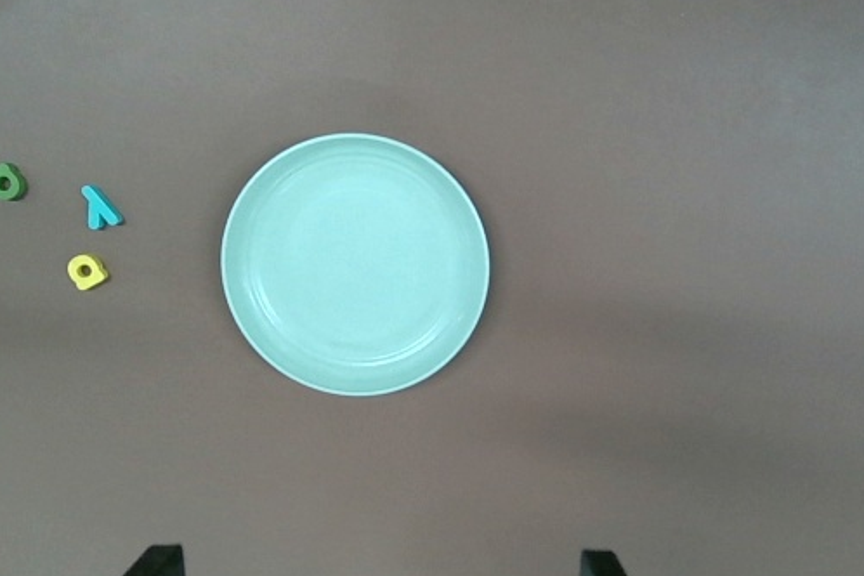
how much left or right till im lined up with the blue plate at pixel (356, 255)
Left 4 cm

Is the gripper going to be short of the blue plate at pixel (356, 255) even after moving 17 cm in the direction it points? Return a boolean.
True

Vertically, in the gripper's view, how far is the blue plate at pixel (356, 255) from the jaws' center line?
Up 7 cm

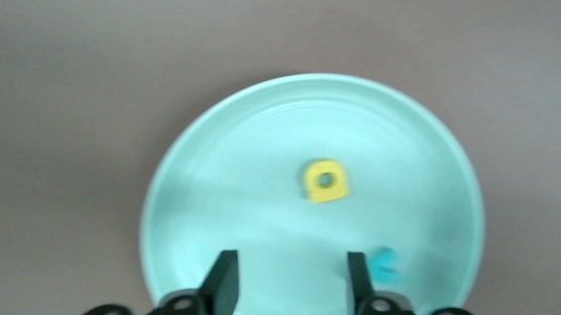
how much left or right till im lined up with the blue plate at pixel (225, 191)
Left 5 cm

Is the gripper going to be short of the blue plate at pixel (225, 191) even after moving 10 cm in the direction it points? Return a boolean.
False

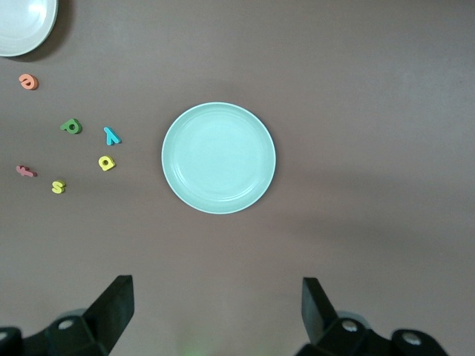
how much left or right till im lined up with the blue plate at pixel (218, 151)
Left 2 cm

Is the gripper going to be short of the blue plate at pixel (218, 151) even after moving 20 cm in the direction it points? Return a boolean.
True

